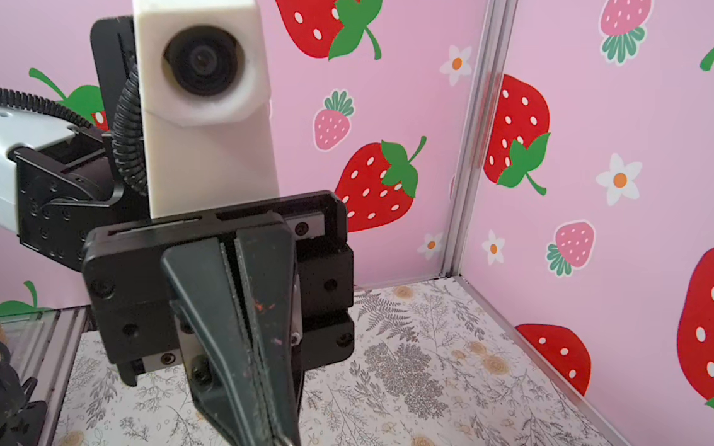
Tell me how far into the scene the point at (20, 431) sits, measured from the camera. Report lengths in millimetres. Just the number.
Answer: 479
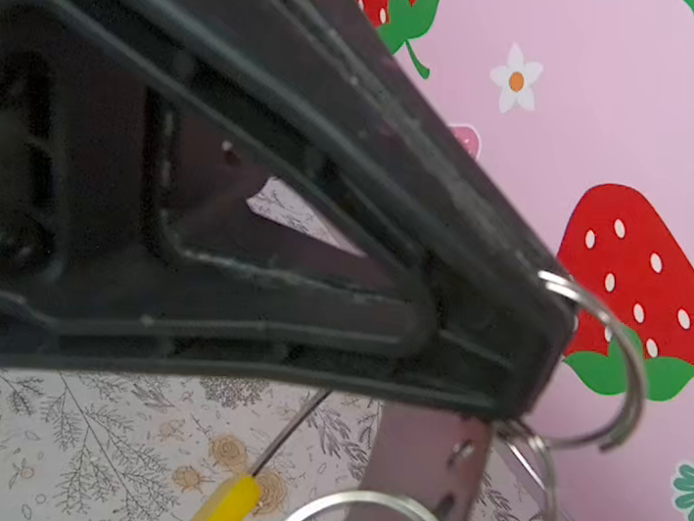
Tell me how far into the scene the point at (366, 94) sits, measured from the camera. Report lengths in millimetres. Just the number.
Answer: 73
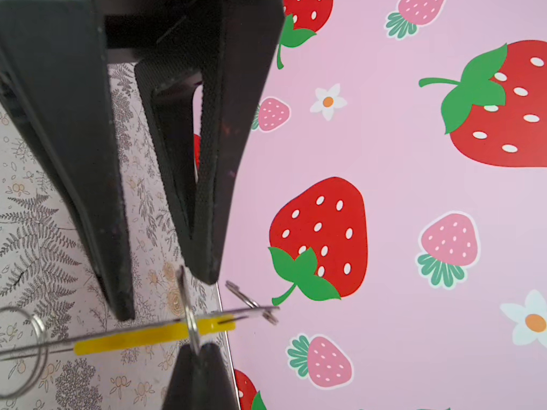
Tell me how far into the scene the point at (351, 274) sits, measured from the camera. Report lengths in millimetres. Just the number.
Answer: 611
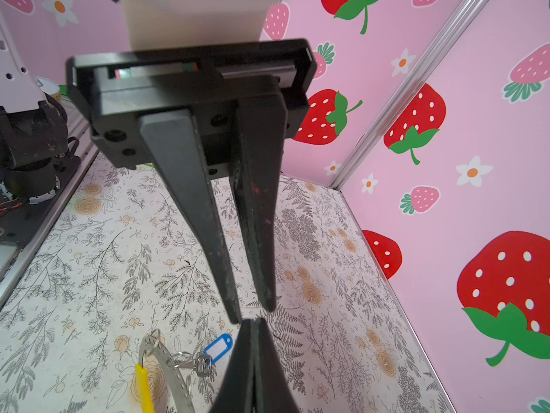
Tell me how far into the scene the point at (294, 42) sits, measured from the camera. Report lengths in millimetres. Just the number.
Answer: 103
